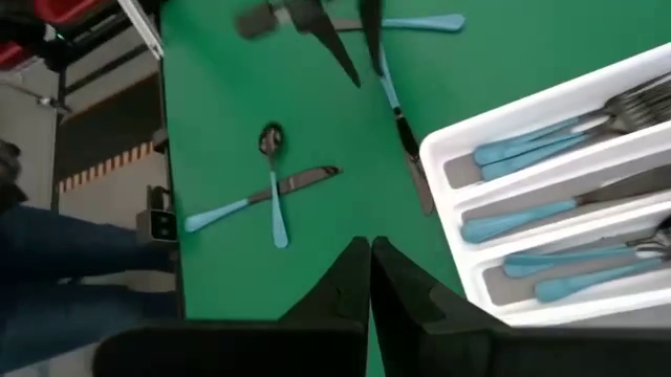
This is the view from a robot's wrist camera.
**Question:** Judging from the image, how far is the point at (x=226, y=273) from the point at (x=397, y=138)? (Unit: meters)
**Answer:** approx 0.27 m

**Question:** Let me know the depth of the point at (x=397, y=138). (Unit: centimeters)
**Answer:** Somewhere near 39 cm.

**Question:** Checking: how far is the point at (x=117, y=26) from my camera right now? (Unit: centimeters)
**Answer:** Its depth is about 64 cm.

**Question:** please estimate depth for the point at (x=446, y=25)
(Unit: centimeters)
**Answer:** I'd estimate 40 cm.

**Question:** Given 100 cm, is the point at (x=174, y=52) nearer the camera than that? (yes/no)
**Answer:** yes

